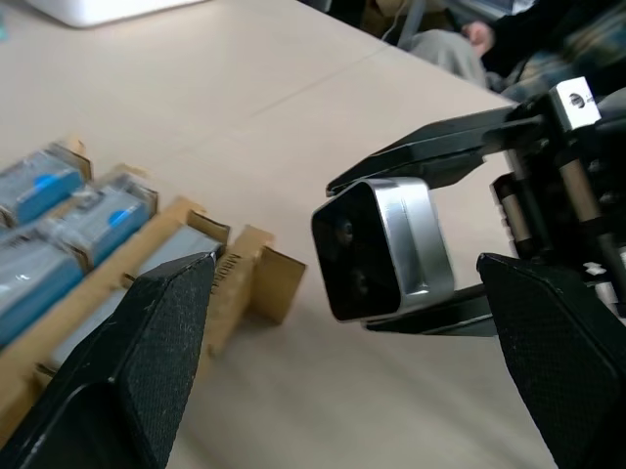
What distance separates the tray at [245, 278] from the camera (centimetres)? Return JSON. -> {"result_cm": 19.5}
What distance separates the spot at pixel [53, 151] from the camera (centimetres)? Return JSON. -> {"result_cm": 21.1}
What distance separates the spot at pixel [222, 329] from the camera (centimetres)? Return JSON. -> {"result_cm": 18.2}
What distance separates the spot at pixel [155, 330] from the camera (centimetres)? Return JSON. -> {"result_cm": 6.6}
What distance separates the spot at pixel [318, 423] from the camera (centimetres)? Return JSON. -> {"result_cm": 18.5}
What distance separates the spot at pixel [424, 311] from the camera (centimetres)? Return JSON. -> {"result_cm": 12.7}
